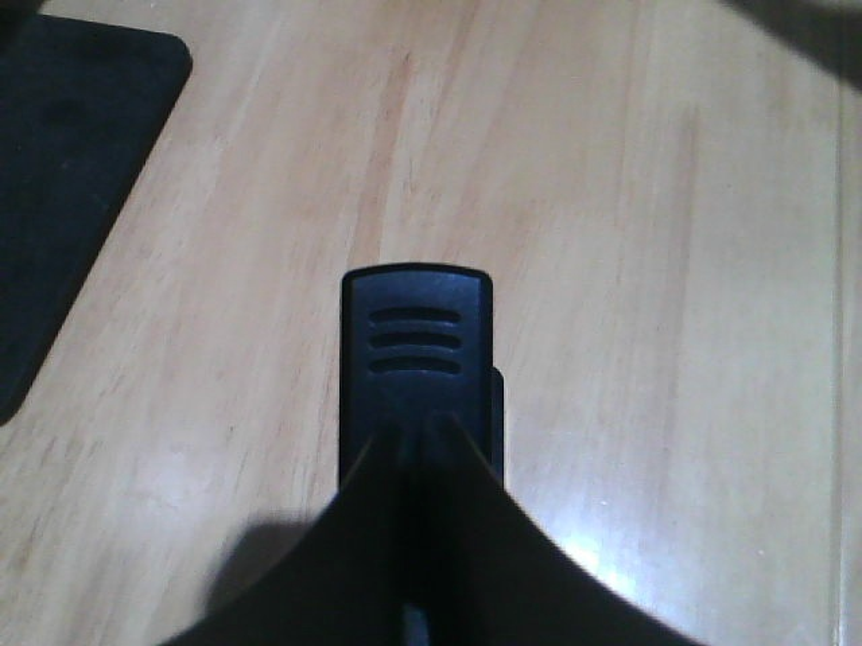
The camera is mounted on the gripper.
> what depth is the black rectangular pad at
In camera coordinates, the black rectangular pad has a depth of 0.282 metres.
